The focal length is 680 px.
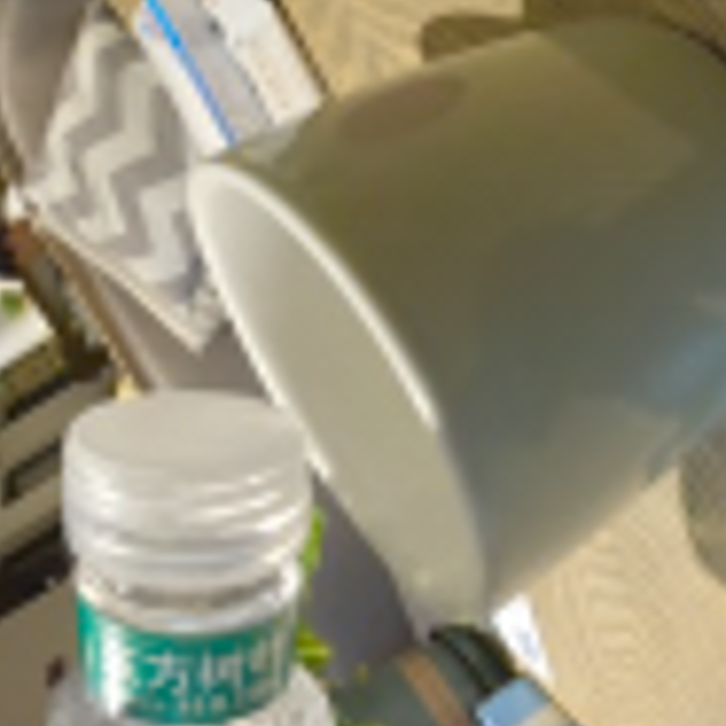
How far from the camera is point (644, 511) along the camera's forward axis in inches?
8.68

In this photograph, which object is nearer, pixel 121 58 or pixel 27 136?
pixel 121 58

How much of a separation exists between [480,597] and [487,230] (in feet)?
0.165

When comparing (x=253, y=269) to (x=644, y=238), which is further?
(x=253, y=269)

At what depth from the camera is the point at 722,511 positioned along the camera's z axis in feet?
0.589

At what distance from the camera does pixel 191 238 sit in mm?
1052

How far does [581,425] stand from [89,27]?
45.33 inches

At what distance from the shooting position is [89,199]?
42.41 inches

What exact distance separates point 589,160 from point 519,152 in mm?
11

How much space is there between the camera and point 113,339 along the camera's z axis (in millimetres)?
1357

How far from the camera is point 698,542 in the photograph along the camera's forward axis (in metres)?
0.196

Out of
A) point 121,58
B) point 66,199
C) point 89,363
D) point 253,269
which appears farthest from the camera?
point 89,363

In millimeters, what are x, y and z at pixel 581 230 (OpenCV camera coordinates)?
(30, -19, 88)

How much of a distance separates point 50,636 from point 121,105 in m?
2.710

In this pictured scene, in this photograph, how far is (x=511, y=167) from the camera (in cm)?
9.0

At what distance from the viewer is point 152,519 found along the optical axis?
0.267 ft

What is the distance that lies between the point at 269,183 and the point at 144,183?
1.018 m

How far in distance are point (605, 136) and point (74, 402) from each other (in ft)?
20.983

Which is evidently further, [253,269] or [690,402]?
[253,269]

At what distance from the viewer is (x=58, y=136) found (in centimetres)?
105.7

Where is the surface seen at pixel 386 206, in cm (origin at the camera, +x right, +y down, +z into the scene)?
(0.4, -1.9, 8.3)

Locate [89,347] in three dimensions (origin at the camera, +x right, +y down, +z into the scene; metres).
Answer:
(-1.732, -0.137, 4.154)

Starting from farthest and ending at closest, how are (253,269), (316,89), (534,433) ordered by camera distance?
(316,89) → (253,269) → (534,433)
